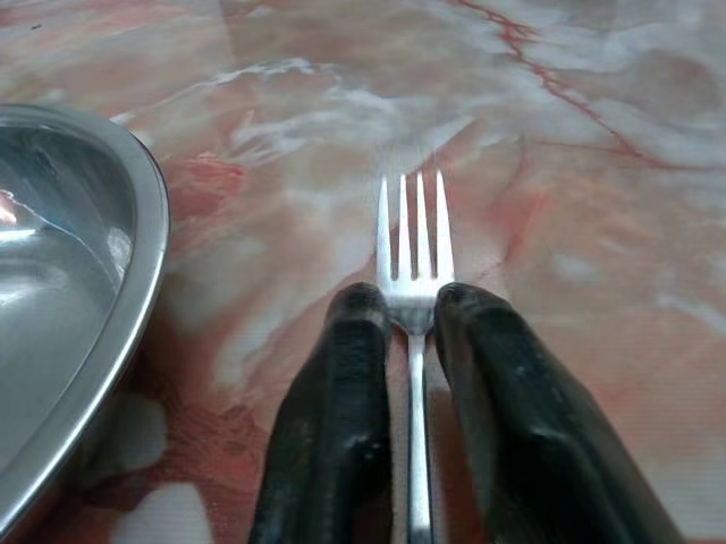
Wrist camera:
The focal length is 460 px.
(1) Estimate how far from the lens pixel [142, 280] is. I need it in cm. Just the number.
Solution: 9.3
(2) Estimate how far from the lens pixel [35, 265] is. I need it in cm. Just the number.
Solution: 14.2
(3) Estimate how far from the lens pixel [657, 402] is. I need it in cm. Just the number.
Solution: 10.8
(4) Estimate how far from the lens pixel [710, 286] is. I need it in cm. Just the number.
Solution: 13.0
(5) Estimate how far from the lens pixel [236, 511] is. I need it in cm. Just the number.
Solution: 10.0
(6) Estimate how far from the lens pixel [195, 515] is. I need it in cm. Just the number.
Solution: 10.0
